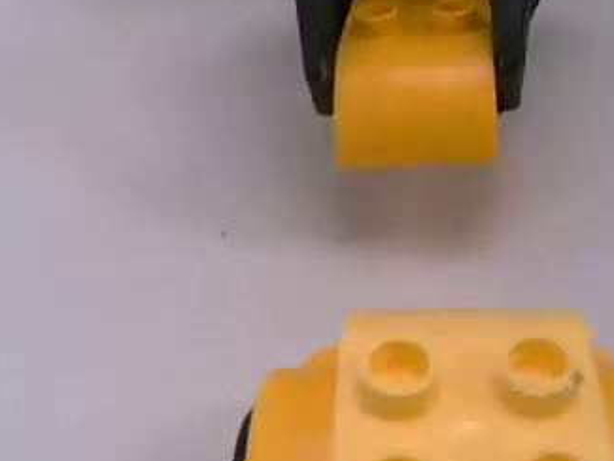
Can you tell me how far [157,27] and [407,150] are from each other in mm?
155

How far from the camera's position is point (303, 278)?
161 mm

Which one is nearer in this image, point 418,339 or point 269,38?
point 418,339

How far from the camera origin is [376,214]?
176 mm

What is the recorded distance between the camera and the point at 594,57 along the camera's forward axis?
225 millimetres

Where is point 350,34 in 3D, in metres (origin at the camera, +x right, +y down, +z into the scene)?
(0.009, -0.039, 0.151)

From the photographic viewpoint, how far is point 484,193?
177 mm

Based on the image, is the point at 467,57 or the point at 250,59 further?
the point at 250,59

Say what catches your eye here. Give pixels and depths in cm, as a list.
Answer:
- small yellow brick (416, 108): 14.1 cm

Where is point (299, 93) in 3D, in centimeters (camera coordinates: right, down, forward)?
(-0.2, -4.0, 22.4)

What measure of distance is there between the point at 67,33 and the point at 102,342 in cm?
15.6

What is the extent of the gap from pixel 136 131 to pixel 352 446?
154mm

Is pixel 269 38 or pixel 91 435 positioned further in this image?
pixel 269 38

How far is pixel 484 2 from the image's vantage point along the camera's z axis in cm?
15.5

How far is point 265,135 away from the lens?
20.8cm

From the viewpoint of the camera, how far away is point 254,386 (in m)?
0.140

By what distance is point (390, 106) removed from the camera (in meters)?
0.142
